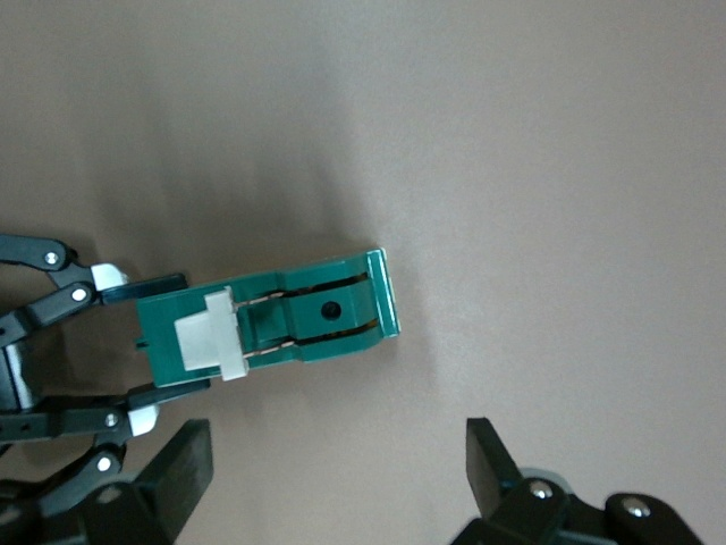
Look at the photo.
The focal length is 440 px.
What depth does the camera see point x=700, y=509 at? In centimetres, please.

25.5 centimetres

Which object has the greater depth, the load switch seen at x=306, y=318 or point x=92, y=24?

point x=92, y=24

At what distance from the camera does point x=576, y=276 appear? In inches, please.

9.5 inches

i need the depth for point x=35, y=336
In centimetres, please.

23.0 centimetres

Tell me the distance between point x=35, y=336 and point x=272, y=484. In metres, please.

0.149 metres

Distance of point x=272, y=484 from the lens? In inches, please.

9.5 inches

